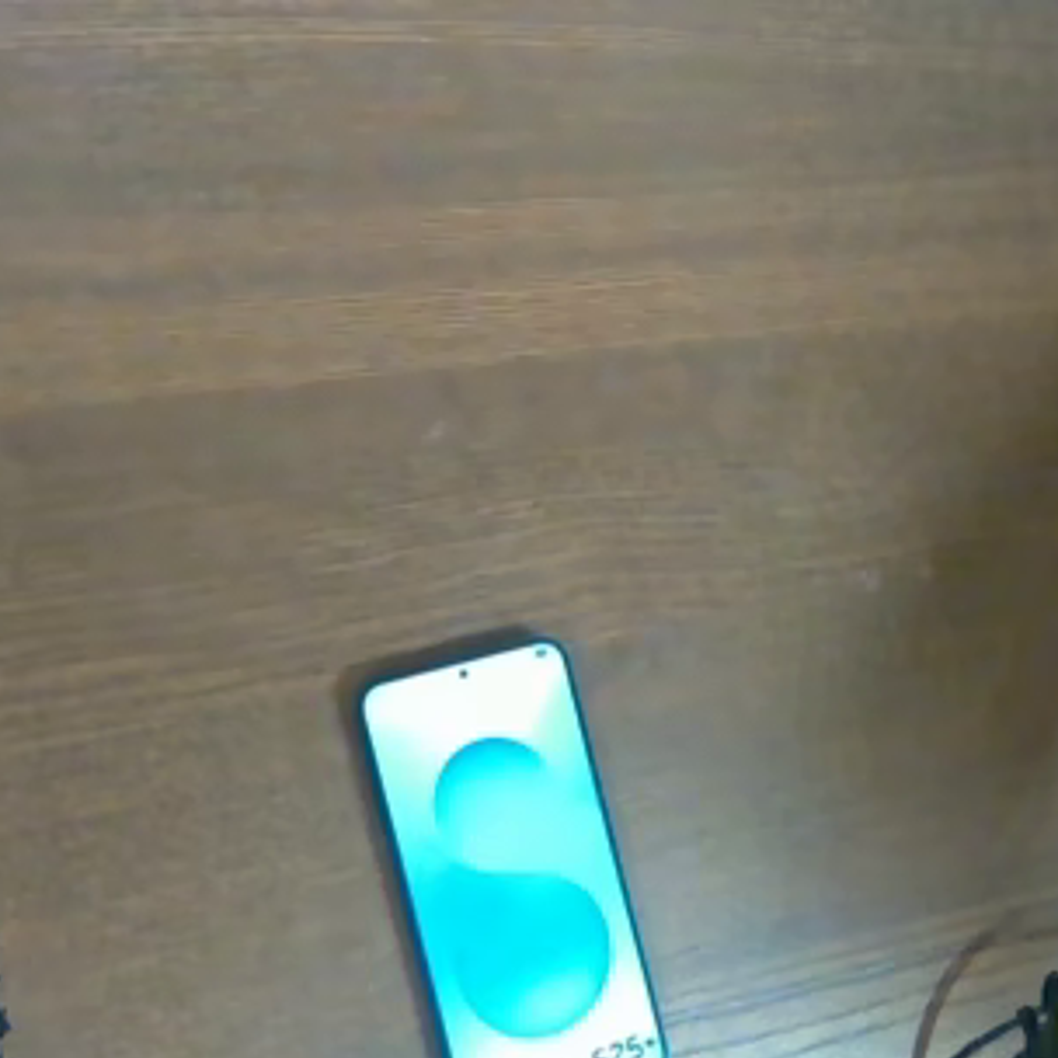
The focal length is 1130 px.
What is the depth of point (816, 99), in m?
0.471
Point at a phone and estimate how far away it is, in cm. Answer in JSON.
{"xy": [482, 760], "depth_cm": 38.4}
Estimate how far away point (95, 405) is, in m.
0.366
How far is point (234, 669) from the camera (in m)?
0.371
